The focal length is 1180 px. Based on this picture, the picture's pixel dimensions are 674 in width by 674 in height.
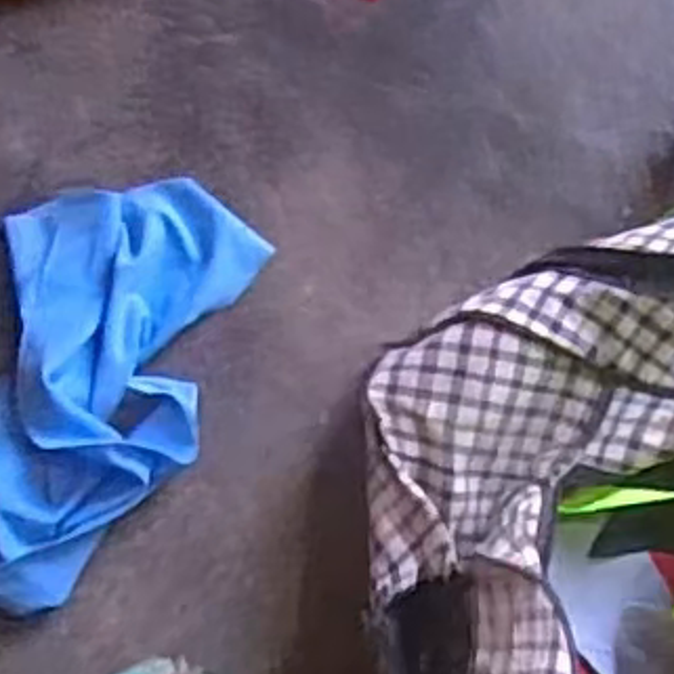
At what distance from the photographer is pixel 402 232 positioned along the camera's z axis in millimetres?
750

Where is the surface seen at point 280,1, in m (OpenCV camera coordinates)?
(-0.039, -0.231, 0.804)

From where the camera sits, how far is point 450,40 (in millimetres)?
777

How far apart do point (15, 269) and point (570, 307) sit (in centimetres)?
34.9

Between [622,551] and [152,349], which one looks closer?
[622,551]

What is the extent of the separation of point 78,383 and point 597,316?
31.0cm

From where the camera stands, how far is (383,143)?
2.509 feet

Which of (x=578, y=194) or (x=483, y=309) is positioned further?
(x=578, y=194)

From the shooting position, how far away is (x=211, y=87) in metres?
0.79

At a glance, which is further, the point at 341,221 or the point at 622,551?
the point at 341,221

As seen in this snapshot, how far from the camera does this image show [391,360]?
688mm

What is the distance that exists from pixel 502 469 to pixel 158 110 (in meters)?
0.33

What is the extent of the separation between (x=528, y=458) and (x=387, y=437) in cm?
8.7

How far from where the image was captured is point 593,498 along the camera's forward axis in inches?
26.28

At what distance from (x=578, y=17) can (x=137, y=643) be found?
48.7 centimetres

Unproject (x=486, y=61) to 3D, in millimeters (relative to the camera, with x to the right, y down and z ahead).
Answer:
(99, -182, 770)

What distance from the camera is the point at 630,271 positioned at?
66.4 cm

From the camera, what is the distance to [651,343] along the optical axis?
2.179 feet

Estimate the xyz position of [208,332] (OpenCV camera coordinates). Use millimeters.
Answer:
(-80, -3, 745)

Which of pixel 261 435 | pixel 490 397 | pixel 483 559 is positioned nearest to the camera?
pixel 483 559

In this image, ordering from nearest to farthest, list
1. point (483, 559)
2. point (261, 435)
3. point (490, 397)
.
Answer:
point (483, 559) < point (490, 397) < point (261, 435)

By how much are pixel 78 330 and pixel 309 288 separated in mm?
145

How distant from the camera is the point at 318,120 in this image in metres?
0.78
